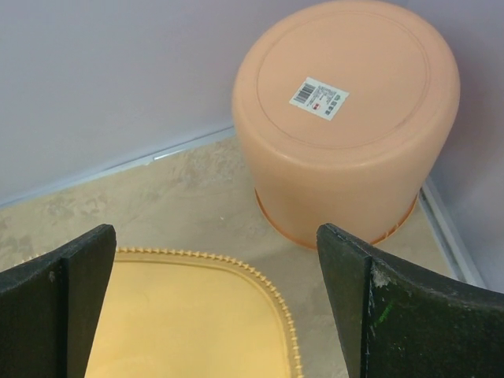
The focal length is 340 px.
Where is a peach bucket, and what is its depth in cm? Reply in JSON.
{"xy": [343, 118], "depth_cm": 29.1}
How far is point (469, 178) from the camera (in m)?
0.433
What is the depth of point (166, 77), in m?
0.498
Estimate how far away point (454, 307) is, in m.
0.065
